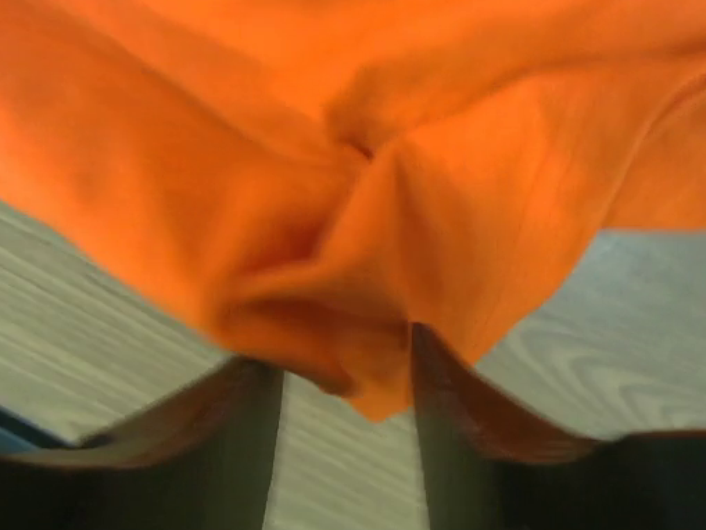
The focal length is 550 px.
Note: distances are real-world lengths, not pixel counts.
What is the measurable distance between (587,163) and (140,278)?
13.0 cm

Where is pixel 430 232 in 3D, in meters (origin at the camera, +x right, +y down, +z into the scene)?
(0.022, -0.009, 0.157)

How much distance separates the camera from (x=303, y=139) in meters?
0.17

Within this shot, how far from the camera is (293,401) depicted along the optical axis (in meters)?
0.23

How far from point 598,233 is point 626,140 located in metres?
0.03

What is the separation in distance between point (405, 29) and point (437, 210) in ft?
0.16

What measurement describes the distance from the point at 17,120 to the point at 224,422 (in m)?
0.14

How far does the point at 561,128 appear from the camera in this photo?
5.57 inches

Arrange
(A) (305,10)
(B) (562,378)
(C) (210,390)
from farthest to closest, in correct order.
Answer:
(B) (562,378) → (A) (305,10) → (C) (210,390)

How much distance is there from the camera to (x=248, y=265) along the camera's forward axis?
156mm

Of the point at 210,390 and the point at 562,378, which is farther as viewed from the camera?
the point at 562,378

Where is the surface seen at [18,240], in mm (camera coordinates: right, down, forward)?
(-134, -10, 221)

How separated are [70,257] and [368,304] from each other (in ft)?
0.44

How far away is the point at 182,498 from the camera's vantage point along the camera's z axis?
65 mm

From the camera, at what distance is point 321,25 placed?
0.15 m

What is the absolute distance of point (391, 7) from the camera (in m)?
0.14

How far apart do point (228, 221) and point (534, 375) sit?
11.8 centimetres

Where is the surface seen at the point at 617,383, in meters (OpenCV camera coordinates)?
(0.092, 0.041, 0.186)

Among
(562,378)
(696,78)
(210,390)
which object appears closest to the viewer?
(210,390)

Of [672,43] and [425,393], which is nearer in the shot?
[425,393]

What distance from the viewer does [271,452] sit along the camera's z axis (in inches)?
4.71

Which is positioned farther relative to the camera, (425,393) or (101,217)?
(101,217)

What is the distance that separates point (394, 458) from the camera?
0.764 feet
